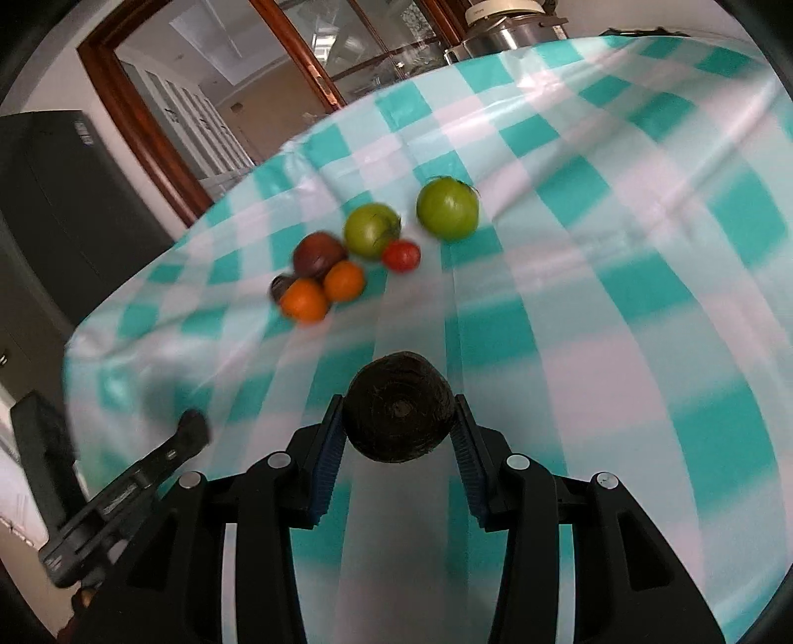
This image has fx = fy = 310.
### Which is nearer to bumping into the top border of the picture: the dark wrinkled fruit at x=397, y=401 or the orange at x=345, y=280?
the orange

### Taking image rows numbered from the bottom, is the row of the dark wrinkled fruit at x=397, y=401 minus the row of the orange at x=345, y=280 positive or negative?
negative

